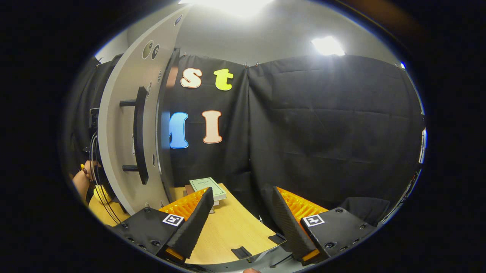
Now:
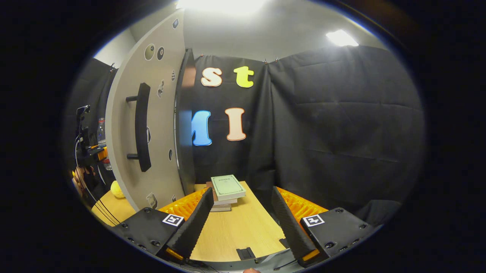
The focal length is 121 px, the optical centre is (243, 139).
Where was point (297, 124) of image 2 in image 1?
[272, 128]
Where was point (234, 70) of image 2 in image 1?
[214, 72]
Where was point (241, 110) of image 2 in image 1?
[218, 113]
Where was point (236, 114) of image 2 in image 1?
[213, 117]
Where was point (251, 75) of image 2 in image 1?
[230, 78]
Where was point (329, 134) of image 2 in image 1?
[304, 137]
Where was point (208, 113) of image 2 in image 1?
[185, 115]
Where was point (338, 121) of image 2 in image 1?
[313, 126]
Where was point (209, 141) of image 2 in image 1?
[185, 144]
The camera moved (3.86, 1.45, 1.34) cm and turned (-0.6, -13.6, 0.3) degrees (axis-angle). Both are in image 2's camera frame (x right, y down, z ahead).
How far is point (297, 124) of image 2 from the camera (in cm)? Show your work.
Match in image 1: (272, 128)
Lens distortion: small
With the camera's turn undone = (272, 128) rotated by (0.6, 13.6, -0.3) degrees = (305, 125)
Disparity in x = 305 - 297 = 8 px, too small to triangulate
Estimated depth ≈ 76.3 cm
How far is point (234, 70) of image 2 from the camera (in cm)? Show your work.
Match in image 1: (214, 72)
Lens distortion: too large to triangulate
Estimated depth ≈ 89.9 cm
